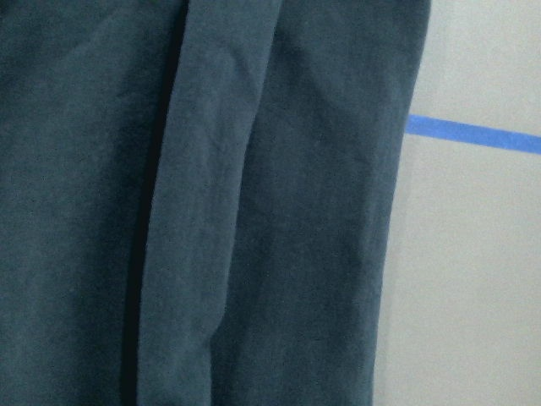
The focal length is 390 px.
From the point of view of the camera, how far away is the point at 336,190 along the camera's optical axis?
0.573ft

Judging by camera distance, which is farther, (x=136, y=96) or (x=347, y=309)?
(x=347, y=309)

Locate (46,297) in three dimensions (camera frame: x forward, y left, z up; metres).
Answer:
(0.141, 0.081, -0.034)

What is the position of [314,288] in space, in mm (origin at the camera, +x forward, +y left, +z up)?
(173, -19, -38)

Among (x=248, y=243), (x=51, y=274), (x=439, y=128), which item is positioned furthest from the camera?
(x=439, y=128)

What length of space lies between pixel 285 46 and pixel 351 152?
2.16 inches

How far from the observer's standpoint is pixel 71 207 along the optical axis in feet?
0.470

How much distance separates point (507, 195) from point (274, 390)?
159 mm

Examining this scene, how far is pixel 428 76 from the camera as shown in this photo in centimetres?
20.2

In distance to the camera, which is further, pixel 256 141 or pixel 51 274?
pixel 256 141

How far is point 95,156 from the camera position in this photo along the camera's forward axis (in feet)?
0.479

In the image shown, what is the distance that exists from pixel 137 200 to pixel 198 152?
0.107 feet

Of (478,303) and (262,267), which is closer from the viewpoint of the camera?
(262,267)

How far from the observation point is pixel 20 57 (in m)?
0.147

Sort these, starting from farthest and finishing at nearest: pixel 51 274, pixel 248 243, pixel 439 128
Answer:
pixel 439 128 > pixel 248 243 > pixel 51 274

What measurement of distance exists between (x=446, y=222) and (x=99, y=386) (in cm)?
17.6

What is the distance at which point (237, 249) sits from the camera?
0.167 metres

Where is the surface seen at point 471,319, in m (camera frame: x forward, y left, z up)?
(0.206, -0.105, -0.062)

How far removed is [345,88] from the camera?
17.5 centimetres

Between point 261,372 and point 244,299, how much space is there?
31 millimetres

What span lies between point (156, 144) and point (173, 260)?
47 millimetres

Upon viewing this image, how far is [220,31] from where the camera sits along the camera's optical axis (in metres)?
0.148

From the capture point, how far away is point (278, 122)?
171 millimetres
